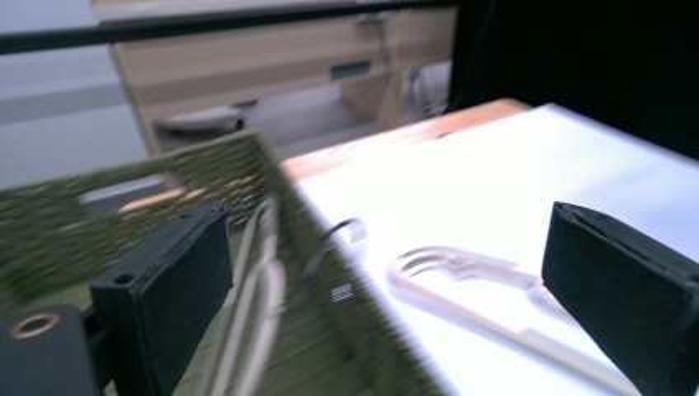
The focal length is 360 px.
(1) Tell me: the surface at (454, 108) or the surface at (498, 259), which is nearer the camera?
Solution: surface at (498, 259)
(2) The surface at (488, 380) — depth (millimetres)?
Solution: 290
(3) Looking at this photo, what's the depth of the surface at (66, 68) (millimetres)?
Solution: 1109
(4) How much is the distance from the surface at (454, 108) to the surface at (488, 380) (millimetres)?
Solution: 1512
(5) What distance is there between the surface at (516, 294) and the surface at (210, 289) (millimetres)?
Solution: 349
